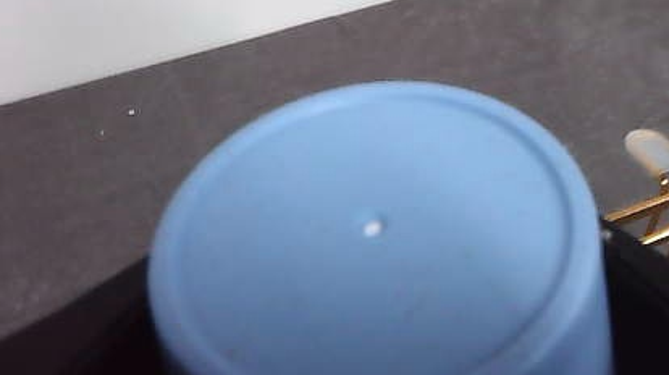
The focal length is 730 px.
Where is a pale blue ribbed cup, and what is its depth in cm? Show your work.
Pixel: (375, 283)
Endpoints: (149, 280), (603, 280)
Size in the image = 603 - 149 = 454 px
Physical size ≈ 5.5 cm
Distance = focal length × physical size / size in the image = 730 × 5.5 / 454 = 8.8 cm
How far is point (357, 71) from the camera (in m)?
0.62
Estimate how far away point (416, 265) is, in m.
0.09
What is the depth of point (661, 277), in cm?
10.3
